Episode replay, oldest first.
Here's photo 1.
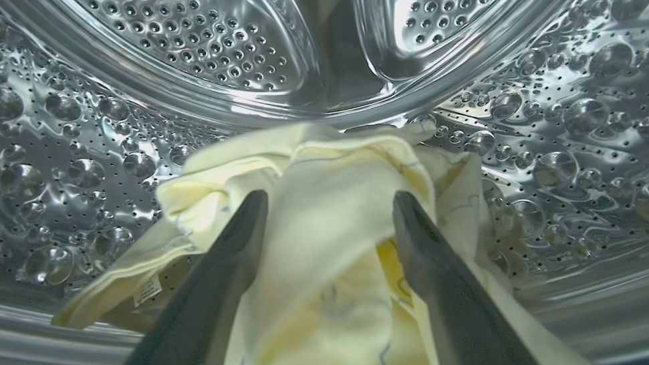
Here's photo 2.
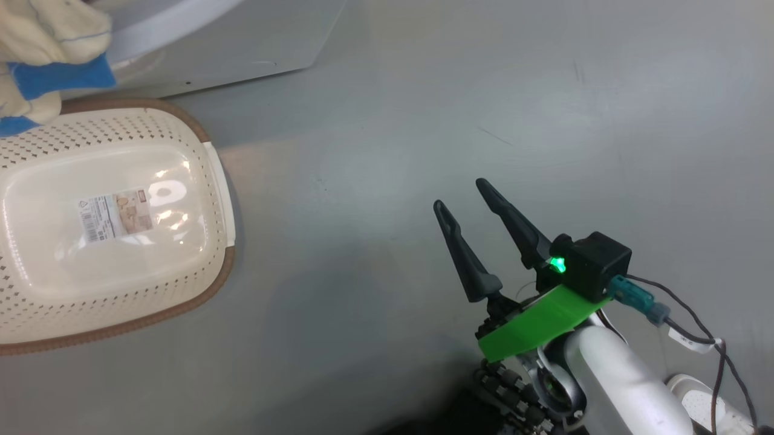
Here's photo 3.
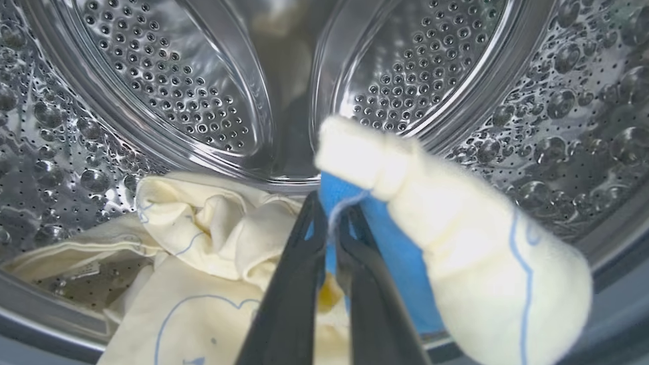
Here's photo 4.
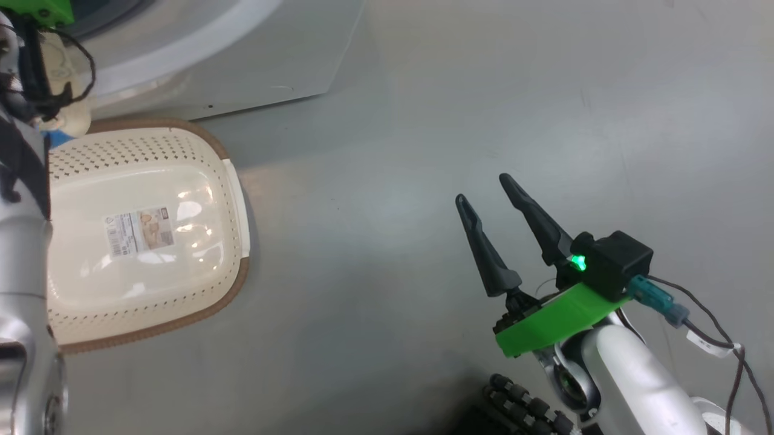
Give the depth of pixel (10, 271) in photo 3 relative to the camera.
Approx. 16.3 centimetres.
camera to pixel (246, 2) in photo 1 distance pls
Approx. 28.5 centimetres.
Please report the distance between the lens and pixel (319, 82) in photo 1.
Approx. 33.1 centimetres.
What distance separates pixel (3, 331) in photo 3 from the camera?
Approx. 14.0 centimetres.
